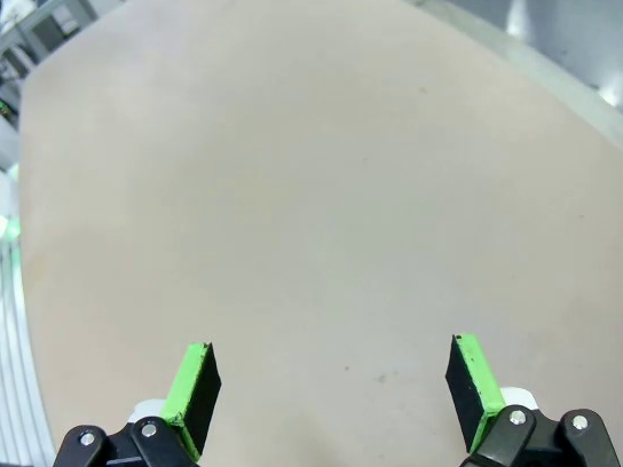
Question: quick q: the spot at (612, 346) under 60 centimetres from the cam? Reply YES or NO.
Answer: YES.

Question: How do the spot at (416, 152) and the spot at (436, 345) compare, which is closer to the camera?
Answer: The spot at (436, 345).

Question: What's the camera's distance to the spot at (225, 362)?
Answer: 31.2 centimetres.

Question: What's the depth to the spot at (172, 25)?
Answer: 61.6 centimetres.

